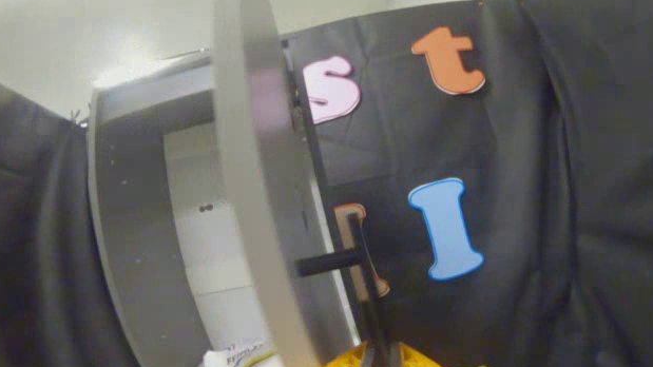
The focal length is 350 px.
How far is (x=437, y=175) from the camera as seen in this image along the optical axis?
0.904 m

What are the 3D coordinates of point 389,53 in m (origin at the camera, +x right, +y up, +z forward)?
(0.175, 0.455, 0.966)

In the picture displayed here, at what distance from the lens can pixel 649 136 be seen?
1.684 feet

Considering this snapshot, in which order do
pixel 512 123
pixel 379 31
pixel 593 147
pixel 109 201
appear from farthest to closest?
pixel 379 31 > pixel 512 123 > pixel 593 147 > pixel 109 201

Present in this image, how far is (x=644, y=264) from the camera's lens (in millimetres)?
530

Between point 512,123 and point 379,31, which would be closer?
point 512,123

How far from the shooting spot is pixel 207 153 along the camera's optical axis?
799mm

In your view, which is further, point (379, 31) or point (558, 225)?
point (379, 31)

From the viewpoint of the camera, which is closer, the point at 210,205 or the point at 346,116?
the point at 210,205

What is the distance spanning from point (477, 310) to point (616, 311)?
0.407m

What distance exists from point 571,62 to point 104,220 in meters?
1.146

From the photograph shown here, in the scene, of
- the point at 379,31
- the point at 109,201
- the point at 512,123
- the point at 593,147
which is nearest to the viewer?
the point at 109,201

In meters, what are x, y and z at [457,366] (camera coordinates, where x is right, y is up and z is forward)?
(0.371, -0.630, 0.843)

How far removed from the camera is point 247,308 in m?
0.718

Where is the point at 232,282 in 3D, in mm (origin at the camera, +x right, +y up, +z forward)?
(-217, -246, 729)

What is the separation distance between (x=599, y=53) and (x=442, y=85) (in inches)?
18.26

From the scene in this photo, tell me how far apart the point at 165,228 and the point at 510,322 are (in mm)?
949

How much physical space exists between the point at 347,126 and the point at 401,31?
0.395 m

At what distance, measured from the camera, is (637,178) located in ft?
1.829

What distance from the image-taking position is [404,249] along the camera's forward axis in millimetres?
912

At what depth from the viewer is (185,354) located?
55.0 centimetres

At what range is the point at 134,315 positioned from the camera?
0.452 m

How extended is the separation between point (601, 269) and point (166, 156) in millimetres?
1173
